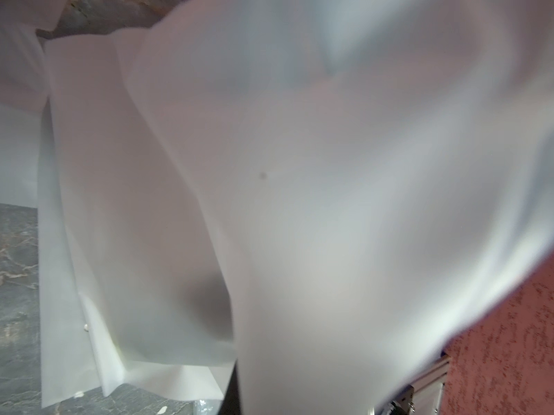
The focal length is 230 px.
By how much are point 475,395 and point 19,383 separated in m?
0.912

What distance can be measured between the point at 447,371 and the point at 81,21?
38.55 inches

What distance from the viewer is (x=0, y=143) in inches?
5.27

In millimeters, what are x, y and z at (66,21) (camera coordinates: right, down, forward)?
(-142, -118, 145)

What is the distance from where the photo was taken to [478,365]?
0.645 m

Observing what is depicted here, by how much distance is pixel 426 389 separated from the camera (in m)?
0.625

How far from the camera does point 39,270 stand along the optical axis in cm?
15.4

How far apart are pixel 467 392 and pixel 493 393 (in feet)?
0.181

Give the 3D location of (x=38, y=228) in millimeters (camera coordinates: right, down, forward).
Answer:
(-169, 14, 151)

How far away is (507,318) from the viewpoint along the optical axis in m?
0.614

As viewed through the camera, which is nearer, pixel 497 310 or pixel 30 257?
pixel 30 257

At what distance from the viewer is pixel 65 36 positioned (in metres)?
0.144

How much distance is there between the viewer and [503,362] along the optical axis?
61.2cm

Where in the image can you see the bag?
[287,215]

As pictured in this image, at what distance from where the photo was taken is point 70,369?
0.173 meters

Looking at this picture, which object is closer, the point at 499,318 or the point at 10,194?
the point at 10,194

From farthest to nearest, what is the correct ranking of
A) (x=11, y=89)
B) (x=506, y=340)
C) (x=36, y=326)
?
(x=506, y=340) → (x=36, y=326) → (x=11, y=89)
